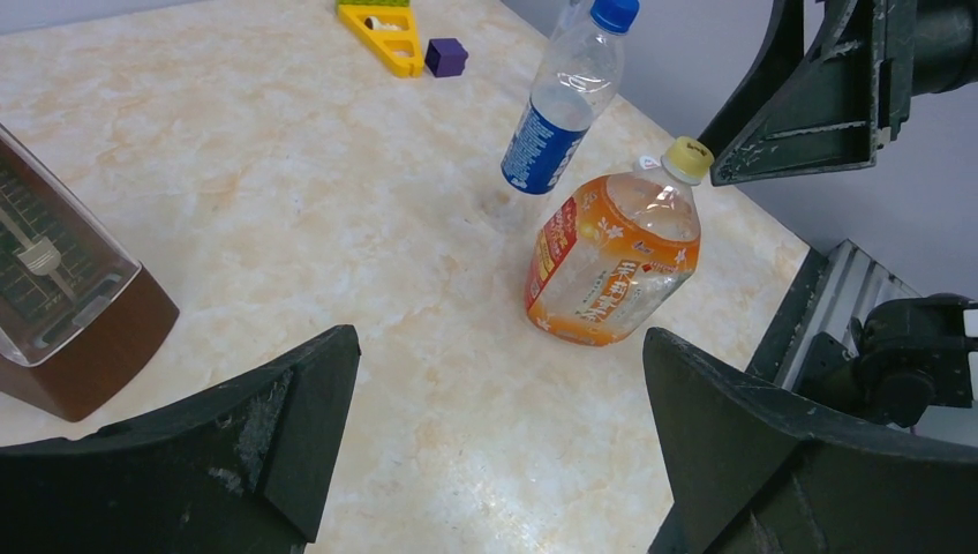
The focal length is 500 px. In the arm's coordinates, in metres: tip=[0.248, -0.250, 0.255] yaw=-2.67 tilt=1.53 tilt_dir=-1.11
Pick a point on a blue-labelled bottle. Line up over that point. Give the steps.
Blue-labelled bottle: pixel (581, 66)
Going straight down, the gripper lands at: (393, 516)
Gap right in the image ~ 0.077 m
Gap up in the image ~ 0.268 m
Image right, in the arm's axes = (cos(yaw), sin(yaw)) = (cos(-2.67), sin(-2.67)) = (-0.891, -0.454)
Image up, in the arm's axes = (-sin(yaw), cos(yaw)) = (0.454, -0.891)
Move = gap right * image right + gap up * image up = 0.077 * (-0.891, -0.454) + 0.268 * (0.454, -0.891) = (0.053, -0.274) m
Target = tip + move = (0.248, -0.250) + (0.053, -0.274) = (0.301, -0.524) m
Distance to move = sqrt(0.053**2 + (-0.274)**2) = 0.279 m
Lined up already (within 0.02 m)? 0.279 >= 0.02, so no
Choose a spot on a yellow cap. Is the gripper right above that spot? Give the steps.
Yellow cap: pixel (687, 155)
Going straight down, the gripper lands at: (393, 516)
Gap right in the image ~ 0.145 m
Gap up in the image ~ 0.190 m
Image right, in the arm's axes = (cos(yaw), sin(yaw)) = (cos(-2.67), sin(-2.67)) = (-0.891, -0.454)
Image up, in the arm's axes = (-sin(yaw), cos(yaw)) = (0.454, -0.891)
Move = gap right * image right + gap up * image up = 0.145 * (-0.891, -0.454) + 0.190 * (0.454, -0.891) = (-0.043, -0.235) m
Target = tip + move = (0.248, -0.250) + (-0.043, -0.235) = (0.205, -0.485) m
Distance to move = sqrt((-0.043)**2 + (-0.235)**2) = 0.239 m
Lined up (within 0.02 m)? 0.239 >= 0.02, so no
